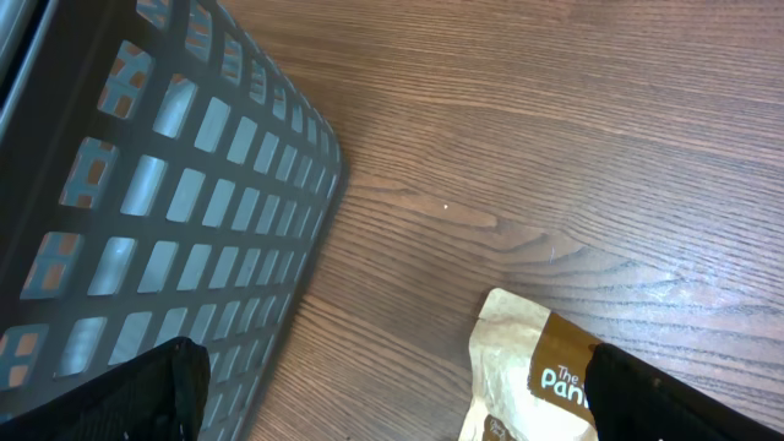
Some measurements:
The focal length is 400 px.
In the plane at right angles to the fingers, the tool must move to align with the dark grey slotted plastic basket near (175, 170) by 9.6 centimetres left and 1.5 centimetres up.
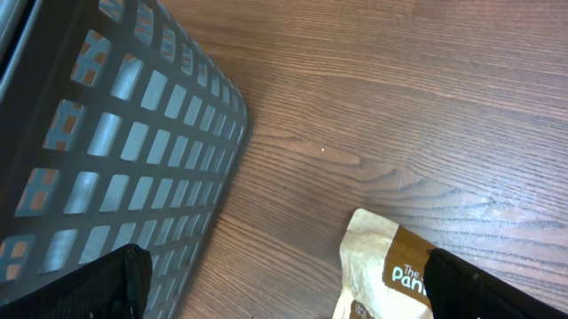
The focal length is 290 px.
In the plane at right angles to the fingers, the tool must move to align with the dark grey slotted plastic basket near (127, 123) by 9.6 centimetres left and 1.5 centimetres up.
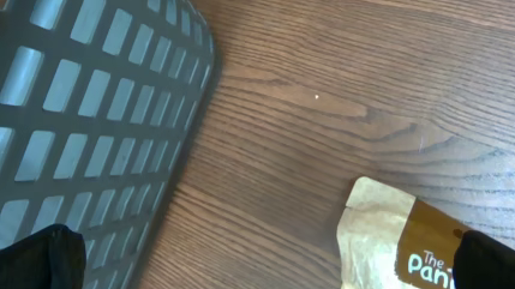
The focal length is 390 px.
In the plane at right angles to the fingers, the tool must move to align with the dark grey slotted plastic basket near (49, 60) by 9.7 centimetres left and 1.6 centimetres up.
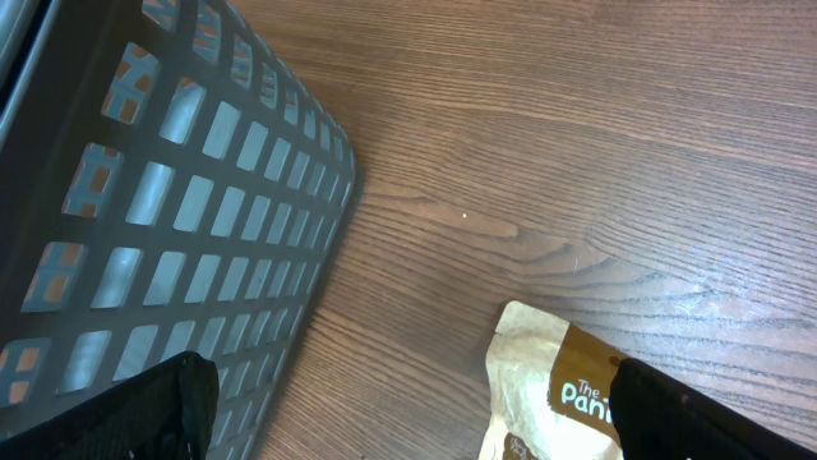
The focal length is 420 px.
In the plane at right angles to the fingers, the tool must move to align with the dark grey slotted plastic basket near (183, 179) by 9.6 centimetres left and 1.5 centimetres up.
